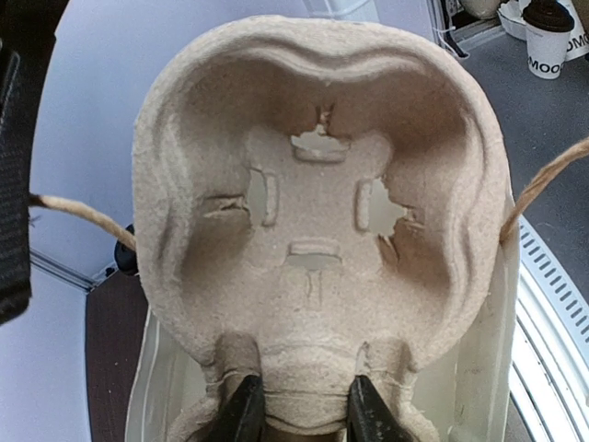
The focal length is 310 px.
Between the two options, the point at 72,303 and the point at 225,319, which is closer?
the point at 225,319

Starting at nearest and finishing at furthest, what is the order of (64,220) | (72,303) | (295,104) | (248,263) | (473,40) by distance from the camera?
1. (295,104)
2. (248,263)
3. (473,40)
4. (64,220)
5. (72,303)

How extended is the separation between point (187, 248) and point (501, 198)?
0.09m

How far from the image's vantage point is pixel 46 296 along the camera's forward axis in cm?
54.7

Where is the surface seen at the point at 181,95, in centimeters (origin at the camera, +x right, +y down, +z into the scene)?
(-3.1, -3.4, 6.9)

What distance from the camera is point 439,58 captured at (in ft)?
0.22

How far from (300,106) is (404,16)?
54.7 cm

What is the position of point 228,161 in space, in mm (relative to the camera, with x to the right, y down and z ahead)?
(-24, -22, 96)

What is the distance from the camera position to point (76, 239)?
587 mm

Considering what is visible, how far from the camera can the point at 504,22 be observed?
1.458 ft

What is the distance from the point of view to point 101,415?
443mm

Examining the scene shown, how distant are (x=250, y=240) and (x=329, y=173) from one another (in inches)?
1.50

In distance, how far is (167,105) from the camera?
0.223ft

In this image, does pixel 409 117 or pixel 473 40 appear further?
pixel 473 40

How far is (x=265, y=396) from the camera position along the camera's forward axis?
8.3 centimetres

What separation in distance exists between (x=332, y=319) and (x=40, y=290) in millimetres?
774

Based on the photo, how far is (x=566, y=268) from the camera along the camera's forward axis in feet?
0.86

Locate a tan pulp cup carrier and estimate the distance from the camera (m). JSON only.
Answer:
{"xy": [322, 231], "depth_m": 0.116}
